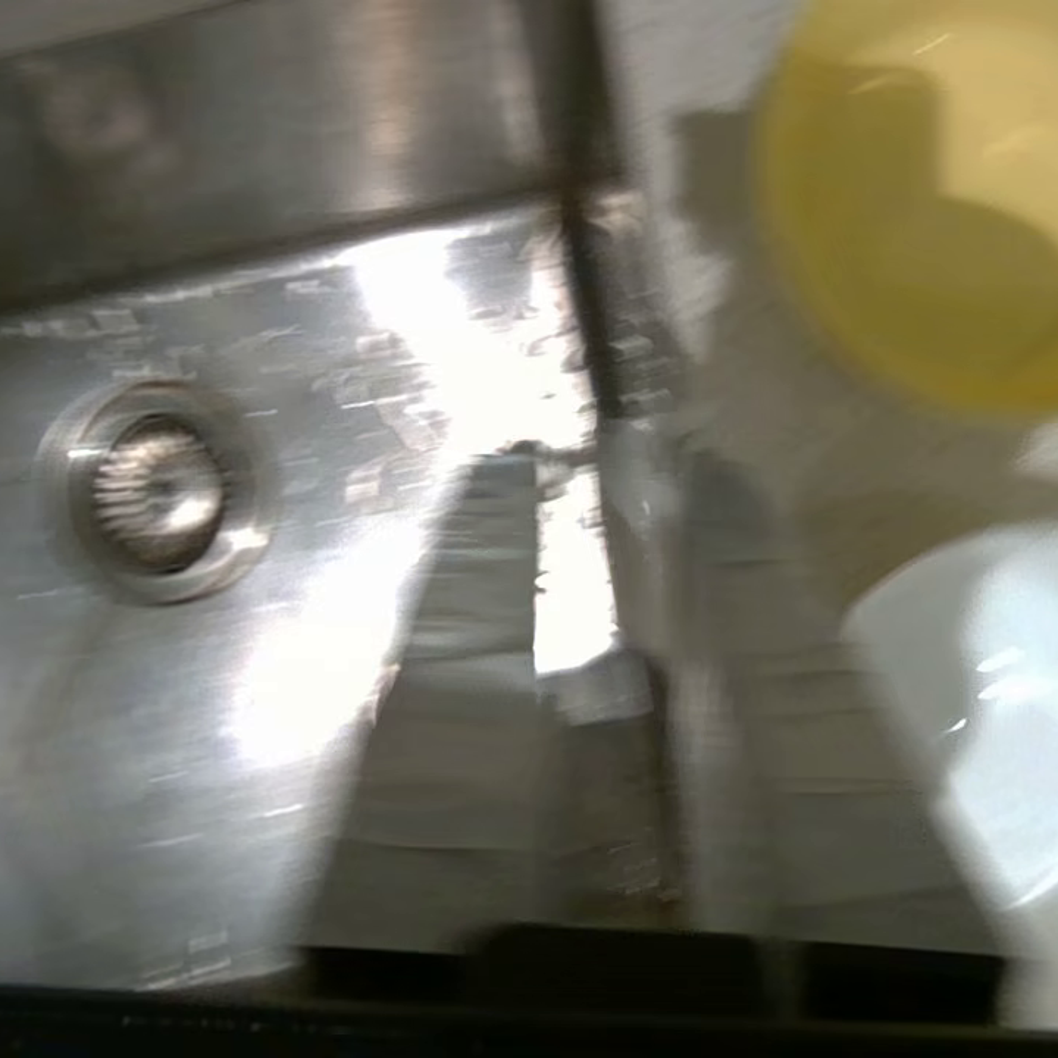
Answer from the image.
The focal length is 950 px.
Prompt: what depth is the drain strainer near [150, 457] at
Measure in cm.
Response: 50.2 centimetres

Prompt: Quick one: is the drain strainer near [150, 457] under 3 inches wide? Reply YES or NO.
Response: NO

